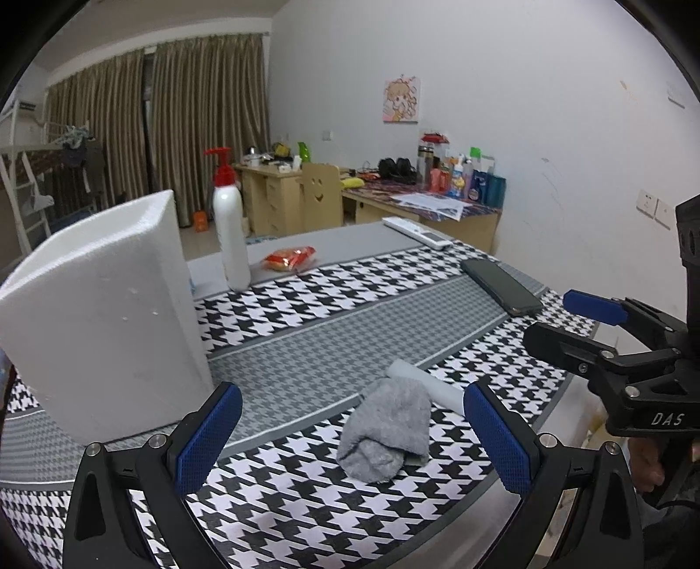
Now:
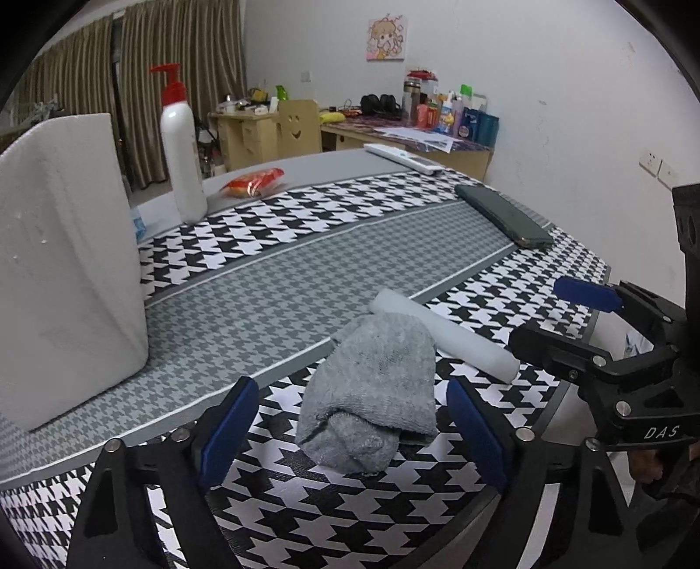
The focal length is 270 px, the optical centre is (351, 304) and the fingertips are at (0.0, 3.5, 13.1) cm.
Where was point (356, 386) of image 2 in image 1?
[376, 423]
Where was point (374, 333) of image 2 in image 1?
[389, 391]
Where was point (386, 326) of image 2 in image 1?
[397, 386]
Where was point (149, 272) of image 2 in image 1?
[206, 331]
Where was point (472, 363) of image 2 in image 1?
[459, 413]
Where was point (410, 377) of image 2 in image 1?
[412, 420]
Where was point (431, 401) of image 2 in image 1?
[426, 436]
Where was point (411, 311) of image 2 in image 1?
[415, 376]
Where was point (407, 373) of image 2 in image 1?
[410, 417]
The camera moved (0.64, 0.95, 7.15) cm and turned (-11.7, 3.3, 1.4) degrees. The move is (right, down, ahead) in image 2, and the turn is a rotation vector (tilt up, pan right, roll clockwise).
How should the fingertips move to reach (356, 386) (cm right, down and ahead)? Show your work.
In image 1: (376, 423)
Lens distortion: too large to triangulate
Depth by eye ≈ 10.3 cm
Right of the camera = (x - centre x) * depth / focal length = (356 - 351) * 10.3 / 270 = 0.2 cm
Down from the camera = (y - centre y) * depth / focal length = (386 - 304) * 10.3 / 270 = 3.1 cm
Offset = (right, down, depth) - fingertips = (0.2, 3.1, 10.3) - (0.0, 3.5, 13.1) = (0.2, -0.4, -2.8) cm
Between the fingers? maybe
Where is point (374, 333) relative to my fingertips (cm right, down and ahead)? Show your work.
In image 1: (389, 391)
Lens distortion: small
Corrected for the turn = (389, 391) rotated by (11.7, -3.3, -1.4) degrees = (373, 332)
Shift in x = 373 - 374 = -1 px, too small to triangulate
Depth by eye ≈ 13.8 cm
Right of the camera = (x - centre x) * depth / focal length = (374 - 351) * 13.8 / 270 = 1.2 cm
Down from the camera = (y - centre y) * depth / focal length = (333 - 304) * 13.8 / 270 = 1.5 cm
Offset = (right, down, depth) - fingertips = (1.2, 1.5, 13.8) - (0.0, 3.5, 13.1) = (1.2, -2.0, 0.7) cm
Between the fingers? maybe
